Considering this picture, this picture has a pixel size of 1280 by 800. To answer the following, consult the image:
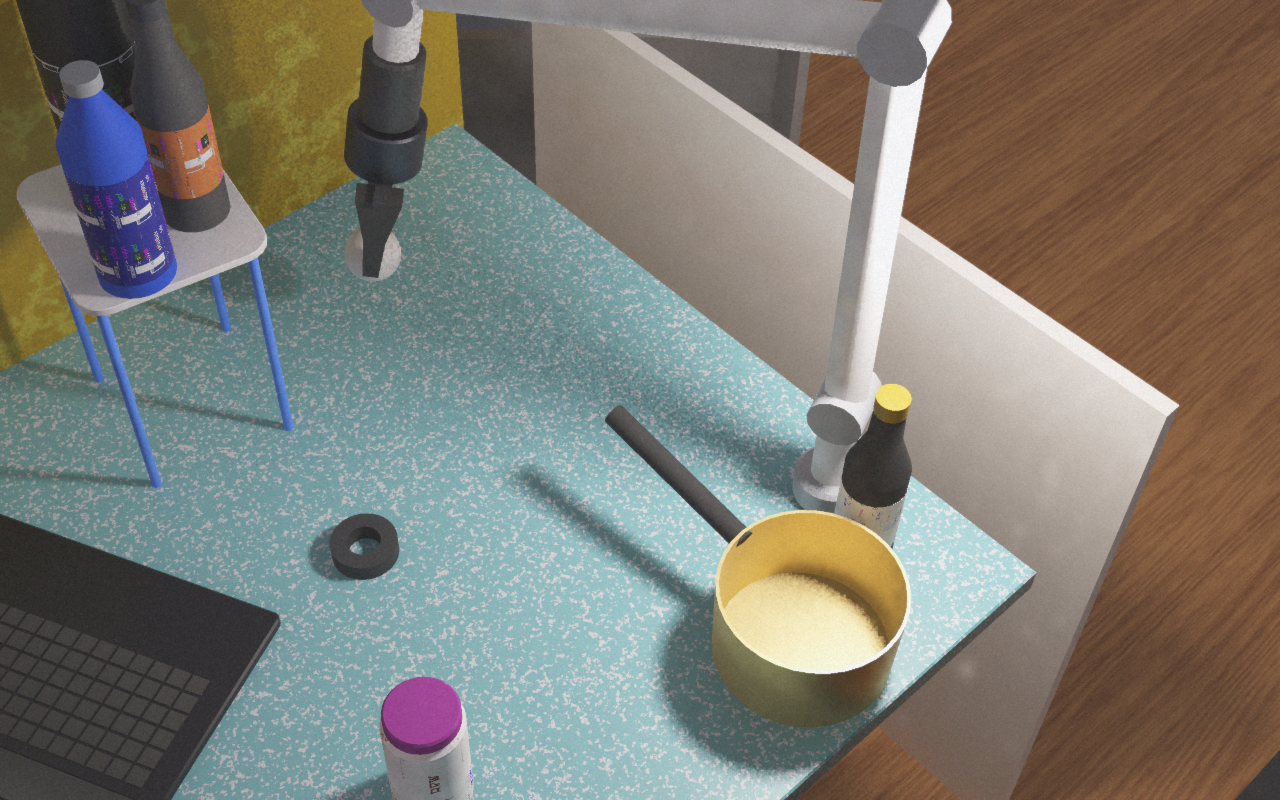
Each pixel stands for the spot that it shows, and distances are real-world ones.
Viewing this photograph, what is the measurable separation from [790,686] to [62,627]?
0.654m

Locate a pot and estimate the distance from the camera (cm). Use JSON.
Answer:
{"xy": [793, 601], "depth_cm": 151.0}

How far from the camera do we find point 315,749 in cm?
140.2

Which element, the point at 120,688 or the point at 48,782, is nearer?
the point at 48,782

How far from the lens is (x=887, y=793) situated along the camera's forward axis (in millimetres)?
2174

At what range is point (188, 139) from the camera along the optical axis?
4.472 ft

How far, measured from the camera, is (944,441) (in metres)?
1.783

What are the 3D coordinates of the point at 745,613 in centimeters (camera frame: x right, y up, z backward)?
(9.7, -19.7, -149.9)

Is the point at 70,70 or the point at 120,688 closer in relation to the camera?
the point at 70,70

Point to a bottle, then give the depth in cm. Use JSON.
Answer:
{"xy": [113, 188], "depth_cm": 129.2}

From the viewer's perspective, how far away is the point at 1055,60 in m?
3.219

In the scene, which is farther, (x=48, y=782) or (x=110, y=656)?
(x=110, y=656)

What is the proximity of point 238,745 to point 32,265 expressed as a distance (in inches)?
21.61

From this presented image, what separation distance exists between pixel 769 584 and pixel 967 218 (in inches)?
61.03

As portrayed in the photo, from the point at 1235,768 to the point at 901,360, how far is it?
88.0 cm

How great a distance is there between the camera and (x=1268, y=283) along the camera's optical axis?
111.25 inches

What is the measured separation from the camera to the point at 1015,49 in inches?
127.50

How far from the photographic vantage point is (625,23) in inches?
50.48

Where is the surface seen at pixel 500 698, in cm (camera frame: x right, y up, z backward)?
(-12.4, -26.5, -143.9)
